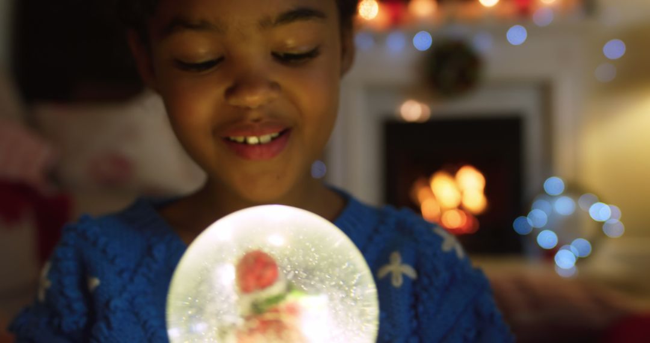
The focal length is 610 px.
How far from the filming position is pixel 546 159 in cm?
319

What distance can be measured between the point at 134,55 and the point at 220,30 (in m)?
0.20

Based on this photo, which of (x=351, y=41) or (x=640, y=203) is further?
(x=640, y=203)

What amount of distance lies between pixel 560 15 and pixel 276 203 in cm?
282

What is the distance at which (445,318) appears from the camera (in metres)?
0.58

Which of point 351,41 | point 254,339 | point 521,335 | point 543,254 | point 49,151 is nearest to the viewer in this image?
point 254,339

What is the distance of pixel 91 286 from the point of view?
601mm

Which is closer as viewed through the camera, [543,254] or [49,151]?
[49,151]

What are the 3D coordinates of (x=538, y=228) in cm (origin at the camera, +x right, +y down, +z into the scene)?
(106, 28, 301)

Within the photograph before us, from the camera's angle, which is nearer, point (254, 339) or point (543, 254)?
point (254, 339)

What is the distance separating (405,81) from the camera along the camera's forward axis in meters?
3.23

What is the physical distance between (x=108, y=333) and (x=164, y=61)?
10.2 inches

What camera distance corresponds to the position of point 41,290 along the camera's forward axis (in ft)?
2.05

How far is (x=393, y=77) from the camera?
3227 millimetres

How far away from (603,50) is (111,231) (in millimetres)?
3070

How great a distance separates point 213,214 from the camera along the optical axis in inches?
26.0

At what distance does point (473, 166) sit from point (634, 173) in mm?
808

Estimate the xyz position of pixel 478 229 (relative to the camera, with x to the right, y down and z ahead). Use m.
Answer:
(0.81, 0.31, 3.21)

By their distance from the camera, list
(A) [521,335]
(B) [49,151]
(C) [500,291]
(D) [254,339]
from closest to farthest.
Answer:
1. (D) [254,339]
2. (A) [521,335]
3. (C) [500,291]
4. (B) [49,151]

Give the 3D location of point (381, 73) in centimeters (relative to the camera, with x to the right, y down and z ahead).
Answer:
(30, -52, 322)

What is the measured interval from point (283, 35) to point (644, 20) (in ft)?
10.2

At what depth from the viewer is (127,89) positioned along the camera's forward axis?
2691mm

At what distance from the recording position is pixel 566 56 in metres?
3.10
